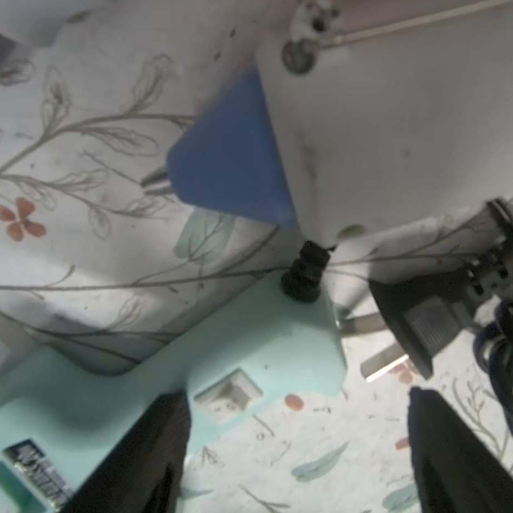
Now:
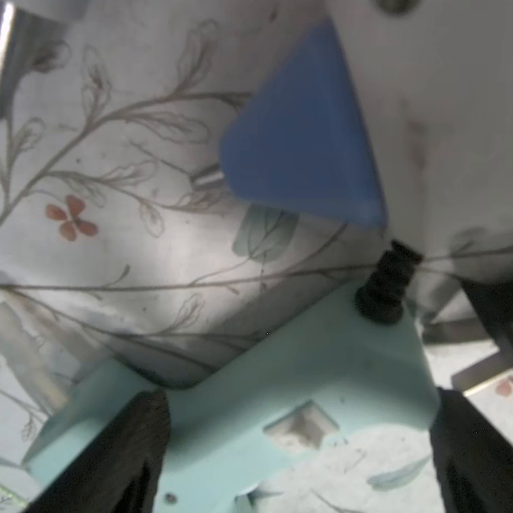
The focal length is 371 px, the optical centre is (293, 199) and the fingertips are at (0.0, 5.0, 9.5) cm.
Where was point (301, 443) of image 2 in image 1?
[228, 407]
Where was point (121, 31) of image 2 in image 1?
[83, 57]
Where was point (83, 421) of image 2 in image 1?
[14, 399]
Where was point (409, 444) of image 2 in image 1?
[329, 433]
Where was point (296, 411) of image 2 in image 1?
[224, 379]
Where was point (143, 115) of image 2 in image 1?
[98, 129]
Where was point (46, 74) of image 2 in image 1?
[8, 87]
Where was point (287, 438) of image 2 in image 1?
[216, 404]
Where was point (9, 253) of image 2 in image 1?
out of view
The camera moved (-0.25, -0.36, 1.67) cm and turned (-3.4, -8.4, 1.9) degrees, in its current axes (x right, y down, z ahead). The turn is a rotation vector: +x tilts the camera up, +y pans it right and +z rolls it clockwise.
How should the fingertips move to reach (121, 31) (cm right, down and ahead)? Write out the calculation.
Same point in image 1: (83, 57)
Lens distortion: small
With the camera's turn undone = (83, 57) rotated by (3.4, 8.4, -1.9) degrees = (141, 48)
Shift in x = 141 − 121 = 20 px
Pixels from centre = 141 − 293 = -152 px
Depth = (focal length × move right − pixels from centre × move ahead) / shift = (371 × (-0.25) − (-152) × 1.67) / 20 = (-92.75 − (-253.84)) / 20 = 161.09 / 20 = 8.1 cm
Right of the camera ≈ -3.7 cm
Down from the camera ≈ -3.4 cm
From the fingertips = (right, down, depth) − fingertips = (-3.7, -3.4, 8.1) − (0.0, 5.0, 9.5) = (-3.7, -8.4, -1.4) cm
Between the fingers? no
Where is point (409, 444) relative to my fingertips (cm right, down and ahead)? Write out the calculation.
Same point in image 1: (329, 433)
Lens distortion: small
With the camera's turn undone = (329, 433) rotated by (3.4, 8.4, -1.9) degrees = (390, 407)
Shift in y = 407 − 444 = -37 px
Pixels from centre = 407 − 199 = 208 px
Depth = (focal length × move down − pixels from centre × move ahead) / shift = (371 × (-0.36) − 208 × 1.67) / (-37) = (-133.56 − 347.36) / (-37) = -480.92 / (-37) = 13.0 cm
Right of the camera ≈ 4.1 cm
Down from the camera ≈ 8.0 cm
From the fingertips = (right, down, depth) − fingertips = (4.1, 8.0, 13.0) − (0.0, 5.0, 9.5) = (4.1, 3.0, 3.5) cm
Between the fingers? no
